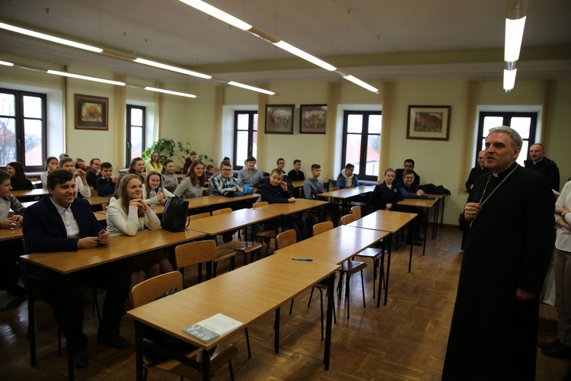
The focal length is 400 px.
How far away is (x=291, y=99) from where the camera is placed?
10.5 metres

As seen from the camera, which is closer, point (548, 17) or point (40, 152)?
point (548, 17)

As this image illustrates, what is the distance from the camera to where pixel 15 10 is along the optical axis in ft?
23.1

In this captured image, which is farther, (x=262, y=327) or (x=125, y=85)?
(x=125, y=85)

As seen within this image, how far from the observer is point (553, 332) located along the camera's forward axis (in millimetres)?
3705

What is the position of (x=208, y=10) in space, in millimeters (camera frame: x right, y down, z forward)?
(-706, -1646, 3658)

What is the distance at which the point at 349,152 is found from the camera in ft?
34.2

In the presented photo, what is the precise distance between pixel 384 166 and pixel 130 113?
22.8ft

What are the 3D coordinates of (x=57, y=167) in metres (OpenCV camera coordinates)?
(-3.79, -0.39, 6.66)

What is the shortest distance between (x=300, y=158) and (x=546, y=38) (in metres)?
5.76

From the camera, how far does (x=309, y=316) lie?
3.85 metres

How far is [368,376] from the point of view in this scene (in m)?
2.88

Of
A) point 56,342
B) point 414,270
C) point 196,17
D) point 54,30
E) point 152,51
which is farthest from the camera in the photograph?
point 152,51

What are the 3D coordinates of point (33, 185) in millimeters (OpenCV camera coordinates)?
(-4291, -84, 6805)

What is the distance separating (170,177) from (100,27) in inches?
132

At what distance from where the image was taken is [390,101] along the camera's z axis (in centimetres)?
920

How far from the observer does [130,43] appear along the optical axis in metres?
9.05

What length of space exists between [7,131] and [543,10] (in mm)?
10143

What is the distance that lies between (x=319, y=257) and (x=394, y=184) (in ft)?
16.1

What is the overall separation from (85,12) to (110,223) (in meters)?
5.12

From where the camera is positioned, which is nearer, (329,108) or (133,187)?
(133,187)

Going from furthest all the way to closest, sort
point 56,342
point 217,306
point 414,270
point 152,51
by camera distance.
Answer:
point 152,51, point 414,270, point 56,342, point 217,306

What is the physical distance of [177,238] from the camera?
3654 millimetres
